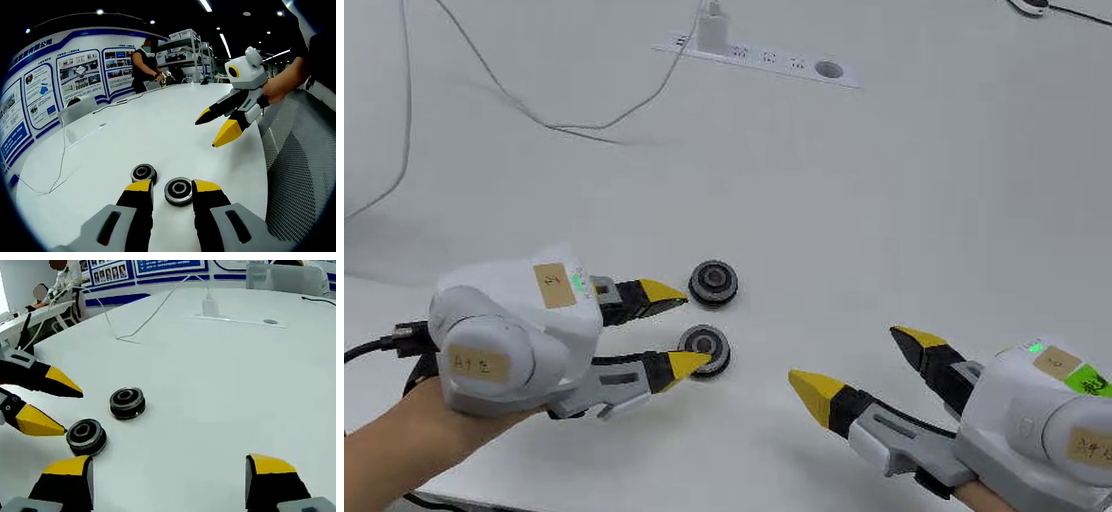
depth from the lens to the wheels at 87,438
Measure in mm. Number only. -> 184
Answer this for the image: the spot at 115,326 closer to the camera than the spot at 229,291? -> Yes.
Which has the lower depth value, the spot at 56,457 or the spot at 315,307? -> spot at 56,457
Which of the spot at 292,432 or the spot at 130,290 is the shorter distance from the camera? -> spot at 292,432
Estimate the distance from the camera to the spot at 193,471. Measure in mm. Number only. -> 162
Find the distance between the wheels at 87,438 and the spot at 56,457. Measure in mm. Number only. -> 50
